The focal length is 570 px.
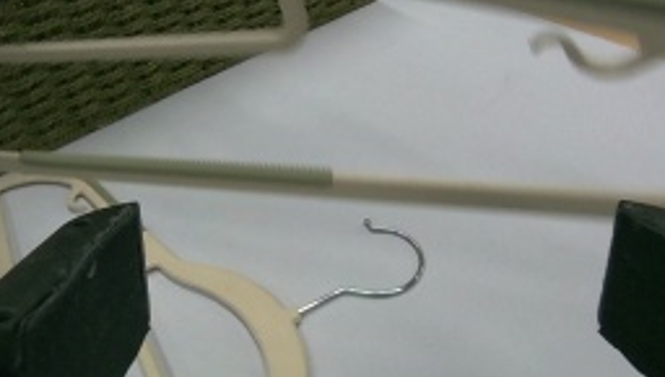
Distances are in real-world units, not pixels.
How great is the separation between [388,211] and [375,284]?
0.05 m

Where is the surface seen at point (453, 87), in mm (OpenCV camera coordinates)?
(89, -75, 420)

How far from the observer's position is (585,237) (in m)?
0.30

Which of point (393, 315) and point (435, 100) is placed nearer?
point (393, 315)

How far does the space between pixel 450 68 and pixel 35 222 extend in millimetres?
312

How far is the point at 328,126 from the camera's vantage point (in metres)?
0.40

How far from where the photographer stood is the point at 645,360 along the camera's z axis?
8.8 cm

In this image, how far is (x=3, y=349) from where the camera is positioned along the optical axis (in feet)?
0.20

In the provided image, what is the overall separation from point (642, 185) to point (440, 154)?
118 millimetres

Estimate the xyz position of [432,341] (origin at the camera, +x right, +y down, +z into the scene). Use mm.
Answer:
(47, 72, 264)

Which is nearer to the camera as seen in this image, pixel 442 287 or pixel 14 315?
pixel 14 315

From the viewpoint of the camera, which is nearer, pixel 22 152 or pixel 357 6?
pixel 22 152

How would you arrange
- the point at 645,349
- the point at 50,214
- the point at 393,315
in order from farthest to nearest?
1. the point at 50,214
2. the point at 393,315
3. the point at 645,349

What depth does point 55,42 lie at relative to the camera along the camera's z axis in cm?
36.6

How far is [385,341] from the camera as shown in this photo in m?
0.27

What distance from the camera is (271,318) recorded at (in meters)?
0.28

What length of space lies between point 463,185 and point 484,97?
0.345 feet

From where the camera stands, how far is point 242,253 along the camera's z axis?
0.32 metres

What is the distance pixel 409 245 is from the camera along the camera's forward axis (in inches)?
12.20

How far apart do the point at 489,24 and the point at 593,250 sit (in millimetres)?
255

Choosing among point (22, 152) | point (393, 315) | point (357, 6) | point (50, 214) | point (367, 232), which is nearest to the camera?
point (393, 315)

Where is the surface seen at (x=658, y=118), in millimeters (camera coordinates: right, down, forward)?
(213, -46, 371)

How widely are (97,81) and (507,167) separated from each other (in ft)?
0.94
